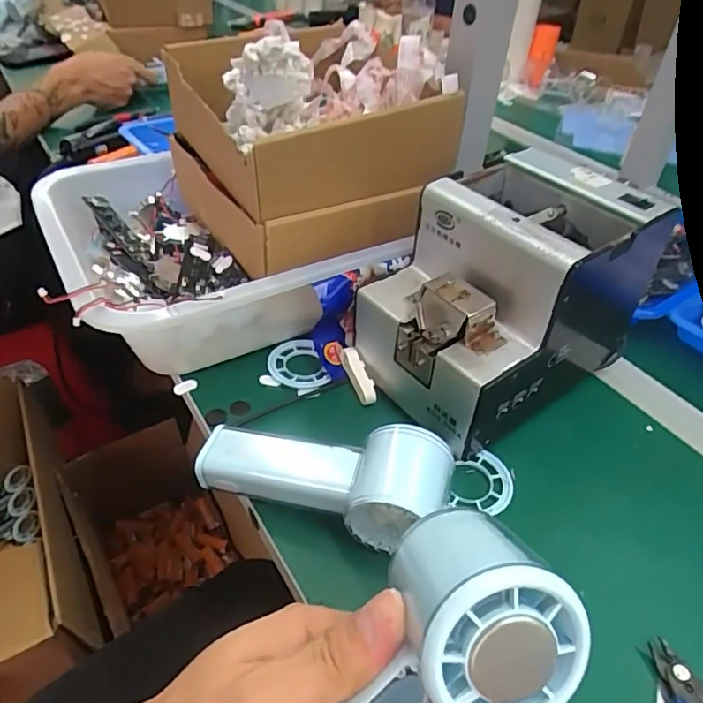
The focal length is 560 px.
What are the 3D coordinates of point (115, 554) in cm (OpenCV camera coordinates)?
(-44.7, 38.4, 105.2)

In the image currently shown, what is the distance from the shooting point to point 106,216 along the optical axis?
50.6 centimetres

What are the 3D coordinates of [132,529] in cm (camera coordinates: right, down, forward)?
(-42.8, 34.8, 108.8)

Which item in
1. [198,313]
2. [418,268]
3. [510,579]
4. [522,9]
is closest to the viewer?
[510,579]

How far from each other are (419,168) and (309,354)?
17.8cm

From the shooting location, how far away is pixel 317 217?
42.3 cm

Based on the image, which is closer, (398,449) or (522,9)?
(398,449)

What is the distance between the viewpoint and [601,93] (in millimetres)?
1019

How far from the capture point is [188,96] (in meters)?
0.444

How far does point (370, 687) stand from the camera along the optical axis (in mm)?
197

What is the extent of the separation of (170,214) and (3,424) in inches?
27.48

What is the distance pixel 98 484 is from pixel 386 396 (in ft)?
2.559

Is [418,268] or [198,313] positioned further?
[418,268]

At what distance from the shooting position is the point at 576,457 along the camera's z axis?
401 mm

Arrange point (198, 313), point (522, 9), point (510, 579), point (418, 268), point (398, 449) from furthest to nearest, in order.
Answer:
point (522, 9), point (418, 268), point (198, 313), point (398, 449), point (510, 579)

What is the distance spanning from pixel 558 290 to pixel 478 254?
66 mm

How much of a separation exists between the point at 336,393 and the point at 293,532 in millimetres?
123

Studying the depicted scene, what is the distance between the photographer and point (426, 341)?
1.226 ft

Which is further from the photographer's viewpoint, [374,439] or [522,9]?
[522,9]

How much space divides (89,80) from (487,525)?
2.872 ft

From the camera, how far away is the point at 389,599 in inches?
8.05

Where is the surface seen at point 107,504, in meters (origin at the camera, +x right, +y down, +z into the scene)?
(-0.459, 0.288, 1.045)

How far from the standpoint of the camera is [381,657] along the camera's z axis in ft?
0.647
